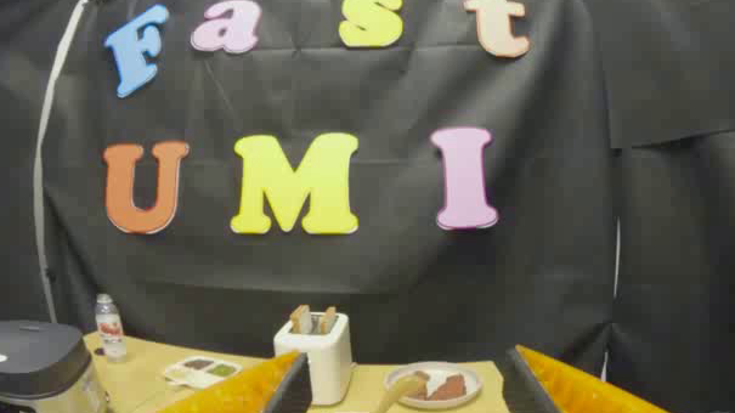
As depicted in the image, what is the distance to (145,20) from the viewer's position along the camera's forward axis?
1.115 metres

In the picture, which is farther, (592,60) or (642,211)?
(592,60)

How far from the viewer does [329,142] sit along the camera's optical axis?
3.599 ft

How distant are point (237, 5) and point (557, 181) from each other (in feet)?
4.043

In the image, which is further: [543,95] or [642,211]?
[543,95]

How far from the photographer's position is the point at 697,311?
0.634m

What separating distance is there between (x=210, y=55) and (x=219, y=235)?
2.161ft

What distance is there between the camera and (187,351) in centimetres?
89.9

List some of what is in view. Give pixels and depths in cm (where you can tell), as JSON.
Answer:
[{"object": "wooden spoon", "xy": [380, 408], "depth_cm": 45.8}, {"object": "rice cooker", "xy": [28, 375]}]

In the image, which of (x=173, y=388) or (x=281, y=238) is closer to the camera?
(x=173, y=388)

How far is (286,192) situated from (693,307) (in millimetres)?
1126

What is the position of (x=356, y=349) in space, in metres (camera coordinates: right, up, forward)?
(-0.036, -0.444, 1.006)

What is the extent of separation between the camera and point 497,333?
0.992 meters

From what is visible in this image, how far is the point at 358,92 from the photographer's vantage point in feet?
3.655

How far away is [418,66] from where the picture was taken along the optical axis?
111.8 cm

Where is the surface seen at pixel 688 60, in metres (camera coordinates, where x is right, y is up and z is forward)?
(0.807, 0.432, 0.670)

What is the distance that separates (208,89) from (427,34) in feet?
2.370

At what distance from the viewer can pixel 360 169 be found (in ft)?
3.539
